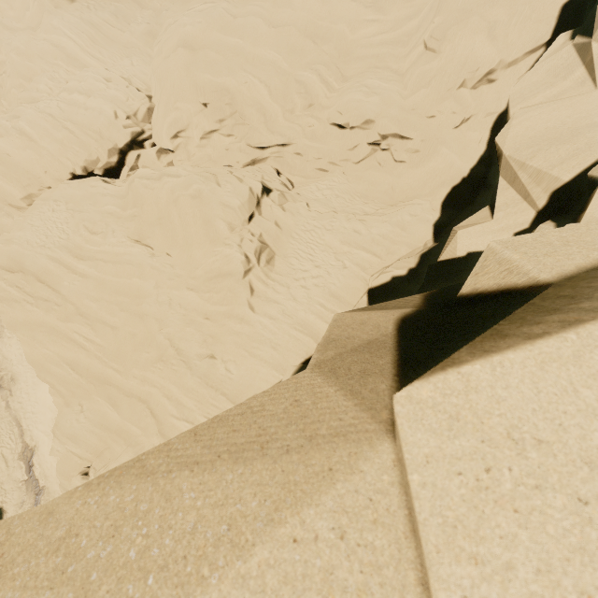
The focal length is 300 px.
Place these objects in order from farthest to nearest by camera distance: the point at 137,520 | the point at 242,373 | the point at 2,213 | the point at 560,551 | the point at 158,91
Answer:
1. the point at 2,213
2. the point at 158,91
3. the point at 242,373
4. the point at 137,520
5. the point at 560,551

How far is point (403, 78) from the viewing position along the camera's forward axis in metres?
14.6

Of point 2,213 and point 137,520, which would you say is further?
point 2,213

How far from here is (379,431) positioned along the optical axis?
23.1 inches

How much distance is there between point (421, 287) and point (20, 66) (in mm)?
31344

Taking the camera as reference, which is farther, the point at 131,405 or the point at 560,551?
the point at 131,405

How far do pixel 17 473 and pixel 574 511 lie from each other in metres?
28.6

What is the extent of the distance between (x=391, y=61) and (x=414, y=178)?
576 cm

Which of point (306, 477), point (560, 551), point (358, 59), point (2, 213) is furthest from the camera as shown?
point (2, 213)

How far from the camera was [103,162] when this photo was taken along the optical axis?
18953 millimetres

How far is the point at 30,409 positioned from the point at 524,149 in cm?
2960

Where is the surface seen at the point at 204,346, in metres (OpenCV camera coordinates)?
(-3.81, 1.90, 12.02)

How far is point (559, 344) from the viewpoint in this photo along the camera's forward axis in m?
0.46

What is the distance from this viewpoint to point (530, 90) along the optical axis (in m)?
5.26

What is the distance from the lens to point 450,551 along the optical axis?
339mm

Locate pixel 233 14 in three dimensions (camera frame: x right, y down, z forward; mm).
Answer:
(-3482, -15039, 15805)

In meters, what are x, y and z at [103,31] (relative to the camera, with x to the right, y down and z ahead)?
(-14.82, -20.27, 22.64)

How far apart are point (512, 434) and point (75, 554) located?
31.1 inches

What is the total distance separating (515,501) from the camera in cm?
35

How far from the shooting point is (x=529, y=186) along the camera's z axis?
4.07 m

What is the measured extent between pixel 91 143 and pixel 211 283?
44.8 feet

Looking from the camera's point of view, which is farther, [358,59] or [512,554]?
[358,59]

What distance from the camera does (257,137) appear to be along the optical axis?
16.9 meters
